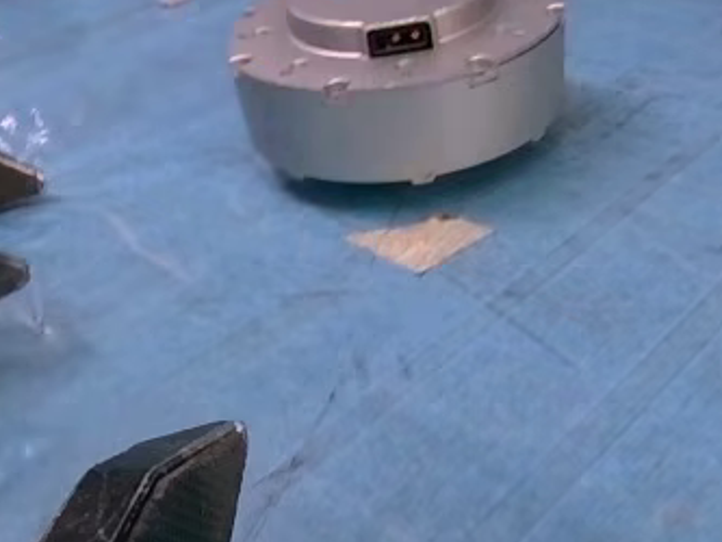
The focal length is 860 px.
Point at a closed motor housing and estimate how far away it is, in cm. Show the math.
Pixel: (397, 61)
Endpoints: (233, 65), (562, 65)
Apparent span = 562 − 233 = 329 px
Real span ≈ 8.7 cm
Depth = focal length × real span ÷ apparent span = 860 × 8.7 ÷ 329 = 22.7 cm
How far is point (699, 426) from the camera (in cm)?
15.7
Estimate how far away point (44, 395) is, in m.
0.182
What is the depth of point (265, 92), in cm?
21.9
